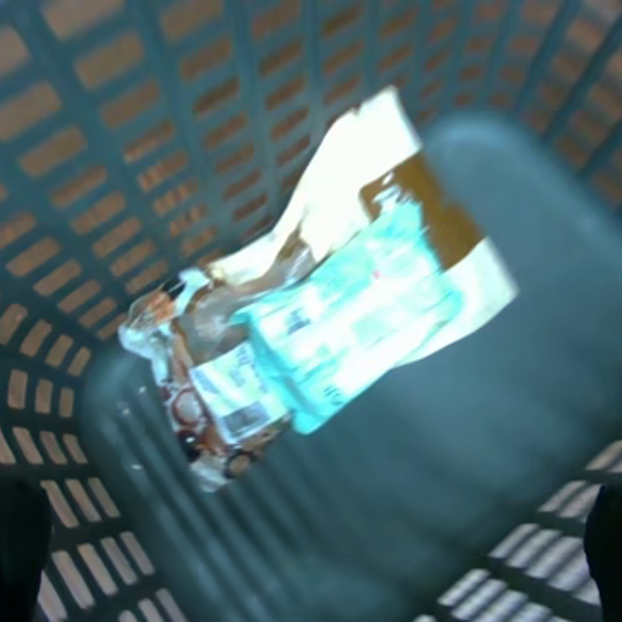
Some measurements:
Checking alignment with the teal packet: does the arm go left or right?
right
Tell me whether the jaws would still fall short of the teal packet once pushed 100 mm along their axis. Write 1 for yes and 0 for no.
1
